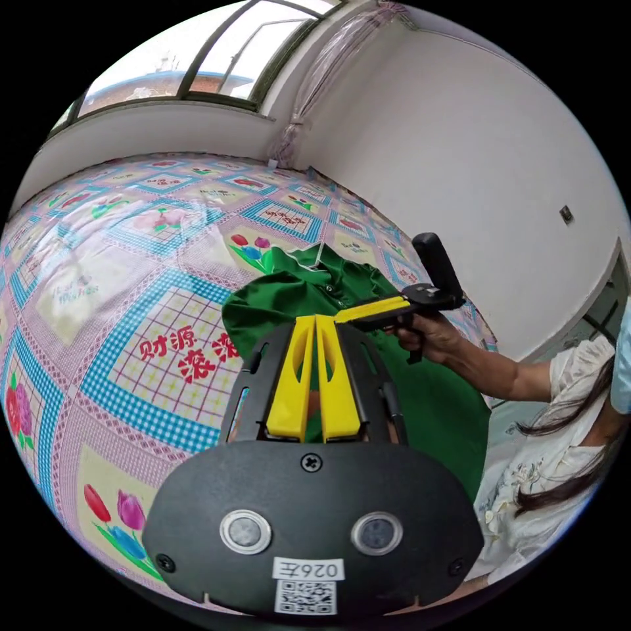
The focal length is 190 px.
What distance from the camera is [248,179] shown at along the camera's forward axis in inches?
29.04

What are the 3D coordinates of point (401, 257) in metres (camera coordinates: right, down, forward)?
(0.445, -0.341, 0.899)

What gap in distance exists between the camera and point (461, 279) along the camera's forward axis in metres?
1.020

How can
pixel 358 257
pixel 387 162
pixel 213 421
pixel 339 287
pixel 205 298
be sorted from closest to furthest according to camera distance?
pixel 213 421 < pixel 205 298 < pixel 339 287 < pixel 358 257 < pixel 387 162

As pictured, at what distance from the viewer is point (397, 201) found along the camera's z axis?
3.676 feet

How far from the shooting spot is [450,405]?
1.211 feet

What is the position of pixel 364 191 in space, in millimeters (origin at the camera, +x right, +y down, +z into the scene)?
(371, -1050, 1261)

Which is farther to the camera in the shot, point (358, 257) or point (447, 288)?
point (358, 257)

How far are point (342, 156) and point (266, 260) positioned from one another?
5.185ft

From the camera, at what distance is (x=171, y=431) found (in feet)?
0.487

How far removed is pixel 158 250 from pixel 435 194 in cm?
146.3

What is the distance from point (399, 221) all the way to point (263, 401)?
1.492 metres

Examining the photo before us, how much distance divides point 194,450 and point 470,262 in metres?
1.481

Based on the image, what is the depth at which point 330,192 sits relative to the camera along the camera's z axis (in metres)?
1.215

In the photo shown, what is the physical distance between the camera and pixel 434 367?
429mm

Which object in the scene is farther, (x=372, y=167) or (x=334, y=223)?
(x=372, y=167)

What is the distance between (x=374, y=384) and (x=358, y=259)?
1.988ft

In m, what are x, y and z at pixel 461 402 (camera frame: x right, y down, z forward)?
(0.402, 0.229, 0.396)

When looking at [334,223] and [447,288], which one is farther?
[334,223]

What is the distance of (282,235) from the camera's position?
499 mm

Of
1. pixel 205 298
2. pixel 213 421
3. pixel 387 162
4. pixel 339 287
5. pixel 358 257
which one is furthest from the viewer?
pixel 387 162

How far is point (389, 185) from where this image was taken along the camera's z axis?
3.621ft

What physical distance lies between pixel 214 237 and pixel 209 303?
20.6 centimetres
